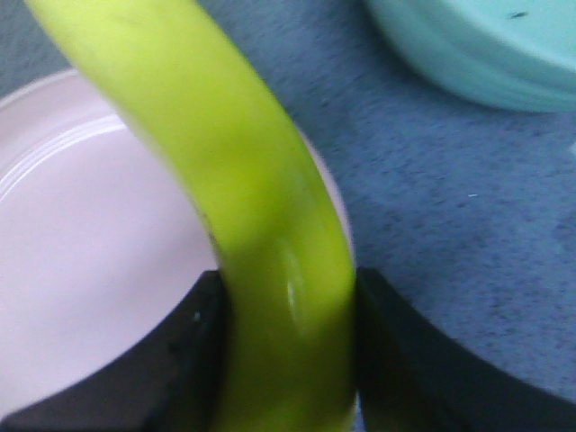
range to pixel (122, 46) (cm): 9.6
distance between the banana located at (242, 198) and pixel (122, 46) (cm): 4.2
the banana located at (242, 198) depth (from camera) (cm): 9.6
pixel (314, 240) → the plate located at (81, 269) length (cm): 15.0
